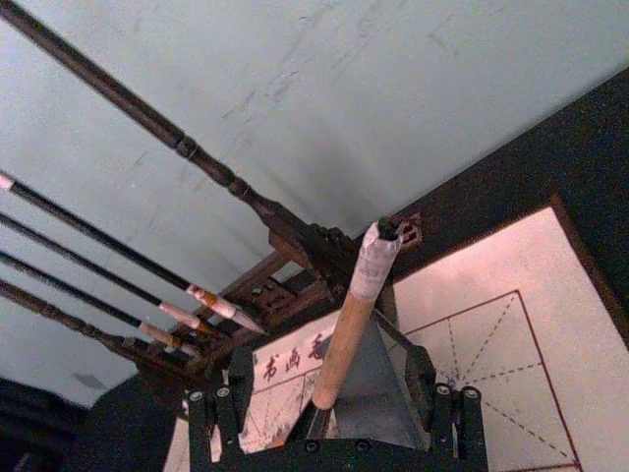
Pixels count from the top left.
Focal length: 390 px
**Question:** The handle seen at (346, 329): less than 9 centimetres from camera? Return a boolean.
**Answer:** false

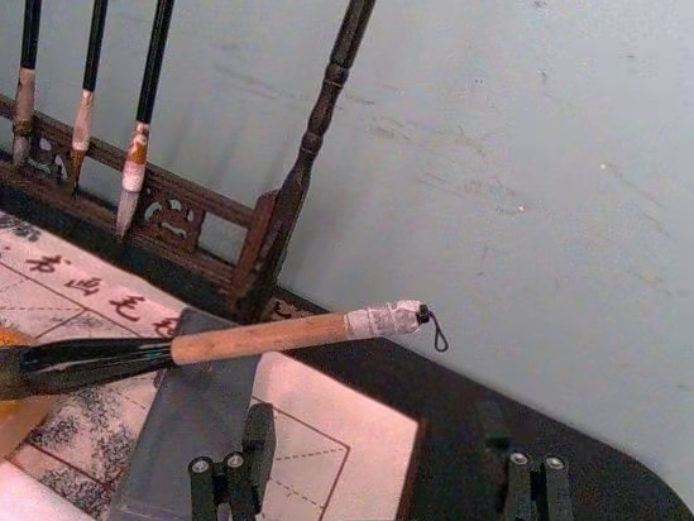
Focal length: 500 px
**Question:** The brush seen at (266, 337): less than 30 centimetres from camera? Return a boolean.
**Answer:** true

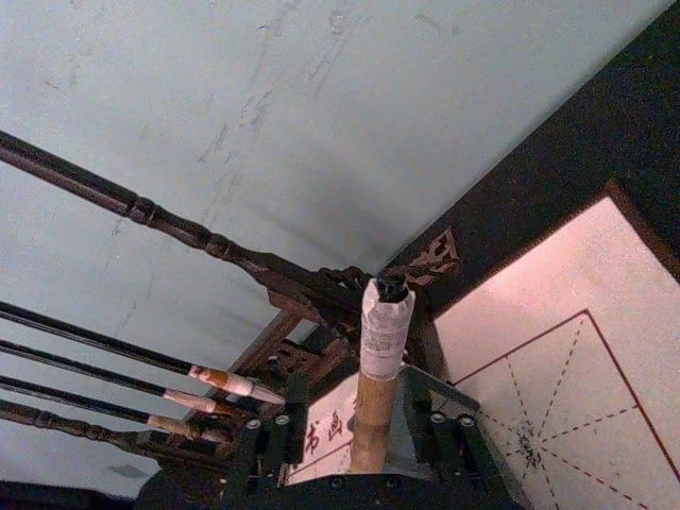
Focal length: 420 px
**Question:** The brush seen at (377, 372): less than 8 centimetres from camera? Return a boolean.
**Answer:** false

